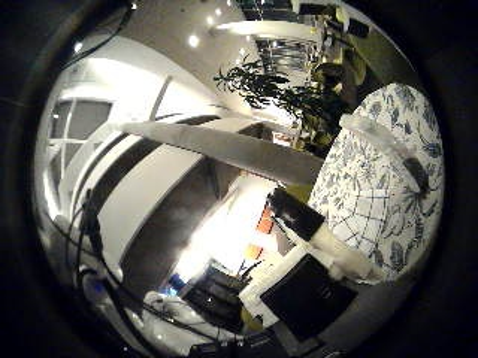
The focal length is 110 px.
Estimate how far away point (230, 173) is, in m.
3.650
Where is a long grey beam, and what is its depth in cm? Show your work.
Position in the image: (209, 142)
Edges: (217, 160), (225, 131)
Apparent span = sqrt((225 - 217)**2 + (160 - 131)**2) = 30 px
True span ~ 59.0 cm
Depth = focal length * true span / apparent span = 110 * 59.0 / 30 = 216.3 cm
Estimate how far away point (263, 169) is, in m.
1.927
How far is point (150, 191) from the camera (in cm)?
164.6
